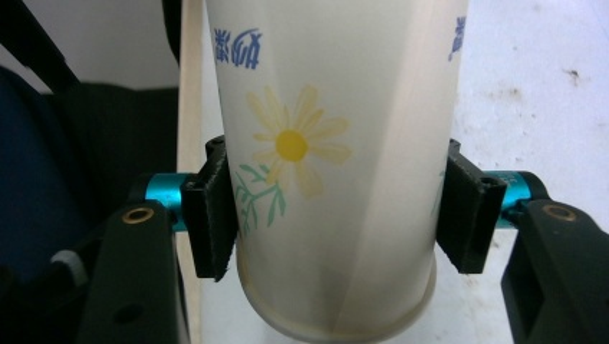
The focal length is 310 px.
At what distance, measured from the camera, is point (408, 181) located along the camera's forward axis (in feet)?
0.243

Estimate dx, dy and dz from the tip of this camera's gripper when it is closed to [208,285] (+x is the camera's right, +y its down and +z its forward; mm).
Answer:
(-58, 51, 50)

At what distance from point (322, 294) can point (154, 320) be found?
0.148 feet

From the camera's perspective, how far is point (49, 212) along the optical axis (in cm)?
20.5

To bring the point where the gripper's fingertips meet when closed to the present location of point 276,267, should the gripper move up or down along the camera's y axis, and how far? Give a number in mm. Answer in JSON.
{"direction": "down", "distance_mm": 18}

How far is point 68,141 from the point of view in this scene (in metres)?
0.264

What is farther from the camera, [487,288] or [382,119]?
[487,288]

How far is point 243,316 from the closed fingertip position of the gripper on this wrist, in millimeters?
89

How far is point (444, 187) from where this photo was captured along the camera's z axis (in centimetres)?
9.2

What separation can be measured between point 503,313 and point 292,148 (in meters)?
0.165

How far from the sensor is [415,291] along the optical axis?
0.090 metres

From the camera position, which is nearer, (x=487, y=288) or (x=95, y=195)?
(x=487, y=288)

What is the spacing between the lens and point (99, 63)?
950 mm

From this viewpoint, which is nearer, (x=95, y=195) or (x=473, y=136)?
(x=473, y=136)

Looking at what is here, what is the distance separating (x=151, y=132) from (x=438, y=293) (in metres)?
0.268

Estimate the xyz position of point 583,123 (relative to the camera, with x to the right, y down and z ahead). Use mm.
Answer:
(186, -32, 206)

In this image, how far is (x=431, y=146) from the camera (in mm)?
74

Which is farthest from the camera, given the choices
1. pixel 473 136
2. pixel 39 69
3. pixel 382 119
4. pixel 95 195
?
pixel 39 69

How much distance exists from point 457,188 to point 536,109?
6.82 inches

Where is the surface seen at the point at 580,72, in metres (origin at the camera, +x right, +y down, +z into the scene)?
(0.197, -0.071, 0.220)

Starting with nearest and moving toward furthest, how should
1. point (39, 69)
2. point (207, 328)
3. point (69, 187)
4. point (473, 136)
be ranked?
point (207, 328) < point (473, 136) < point (69, 187) < point (39, 69)

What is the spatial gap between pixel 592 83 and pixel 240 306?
275 mm

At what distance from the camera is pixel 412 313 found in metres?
0.092

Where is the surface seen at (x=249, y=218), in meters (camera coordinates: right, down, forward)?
(-0.015, 0.013, 0.084)

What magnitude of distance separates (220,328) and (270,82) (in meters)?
0.138

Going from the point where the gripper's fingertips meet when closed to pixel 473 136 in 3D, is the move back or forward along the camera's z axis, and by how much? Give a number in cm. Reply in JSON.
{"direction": "forward", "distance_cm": 8.5}

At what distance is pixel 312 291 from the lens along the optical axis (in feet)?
0.271
